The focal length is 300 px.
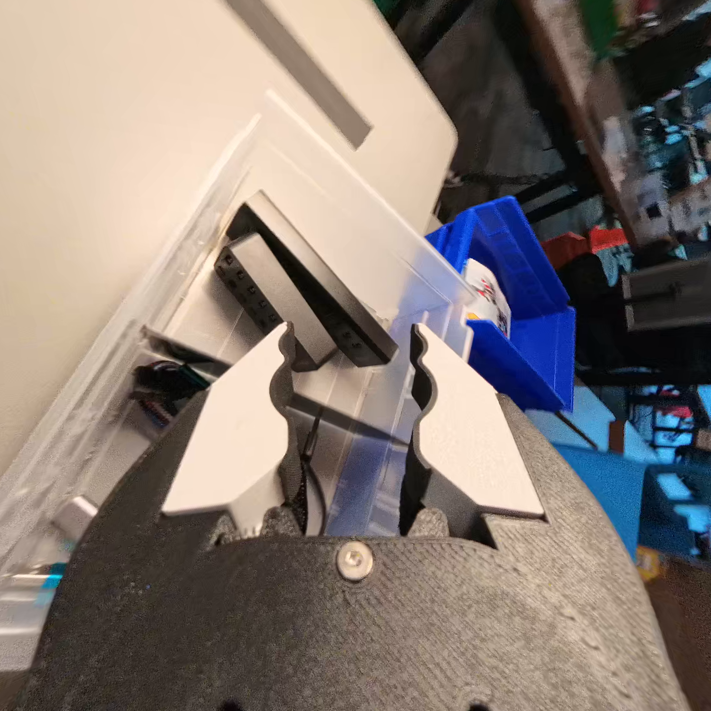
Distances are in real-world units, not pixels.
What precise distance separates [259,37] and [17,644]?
0.44 metres

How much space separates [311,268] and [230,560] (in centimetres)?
20.1

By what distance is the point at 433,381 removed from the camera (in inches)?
3.90

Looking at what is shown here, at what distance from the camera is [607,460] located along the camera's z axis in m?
0.38

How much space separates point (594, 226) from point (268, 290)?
473.3 centimetres

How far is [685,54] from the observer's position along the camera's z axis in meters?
2.29

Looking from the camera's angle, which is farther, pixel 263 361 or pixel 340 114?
pixel 340 114

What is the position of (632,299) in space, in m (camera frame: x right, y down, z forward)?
(1.109, -0.225, 1.195)

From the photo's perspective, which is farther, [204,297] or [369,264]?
[369,264]

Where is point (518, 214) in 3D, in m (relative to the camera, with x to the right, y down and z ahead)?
(0.234, -0.202, 0.427)

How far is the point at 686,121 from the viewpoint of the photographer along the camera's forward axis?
11.459 ft

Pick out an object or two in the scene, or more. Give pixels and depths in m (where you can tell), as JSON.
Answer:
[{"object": "clear plastic bin", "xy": [431, 269]}, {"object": "blue bin", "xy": [531, 307], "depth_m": 0.574}, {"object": "thin black cable", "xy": [313, 442]}, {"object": "silver plug", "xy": [75, 511], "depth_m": 0.168}]

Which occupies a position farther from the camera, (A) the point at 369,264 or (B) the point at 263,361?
(A) the point at 369,264

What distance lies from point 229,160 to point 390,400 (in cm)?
21.5

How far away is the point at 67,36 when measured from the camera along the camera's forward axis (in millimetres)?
193

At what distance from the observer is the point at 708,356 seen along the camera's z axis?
141.0 centimetres

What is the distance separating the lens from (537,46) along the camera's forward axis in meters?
1.12

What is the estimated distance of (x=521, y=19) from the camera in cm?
108.1
